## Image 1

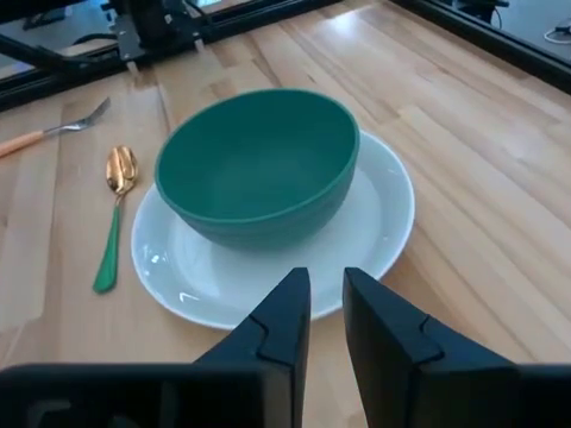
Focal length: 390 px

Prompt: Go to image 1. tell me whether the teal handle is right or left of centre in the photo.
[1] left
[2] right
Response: 1

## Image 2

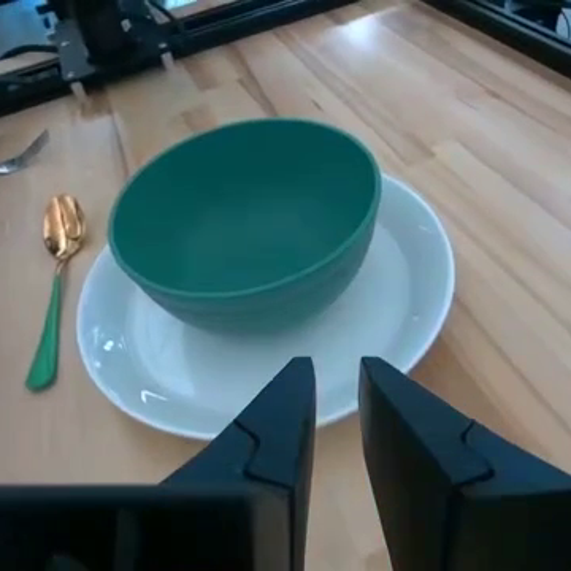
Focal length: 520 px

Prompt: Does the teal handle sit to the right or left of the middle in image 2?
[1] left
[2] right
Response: 1

